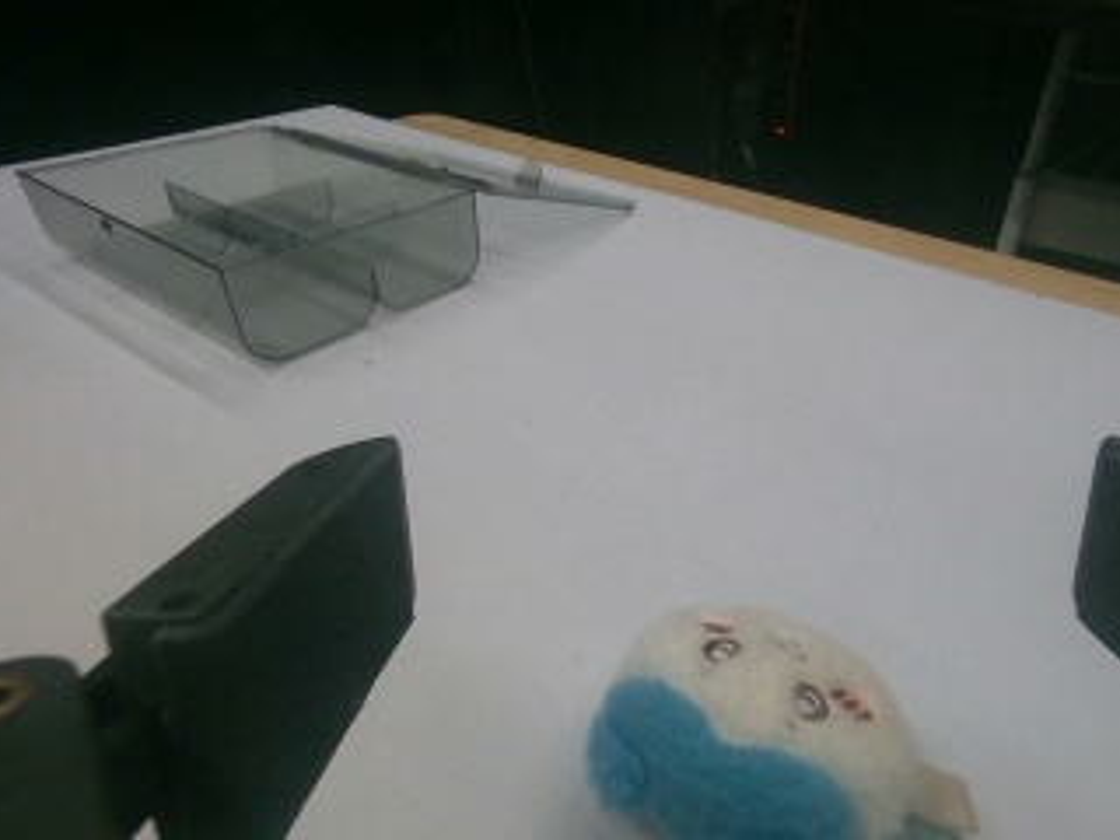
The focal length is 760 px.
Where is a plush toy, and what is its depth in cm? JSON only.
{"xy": [747, 747], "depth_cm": 13.9}
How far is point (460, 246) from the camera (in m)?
0.364
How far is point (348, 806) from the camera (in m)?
0.160
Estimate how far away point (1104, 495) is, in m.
0.087
